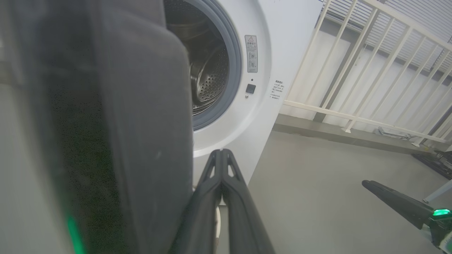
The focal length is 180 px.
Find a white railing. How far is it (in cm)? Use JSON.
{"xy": [399, 119], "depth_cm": 146.4}
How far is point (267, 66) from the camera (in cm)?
41.0
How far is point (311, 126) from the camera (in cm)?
143.9
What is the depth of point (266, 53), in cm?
39.9
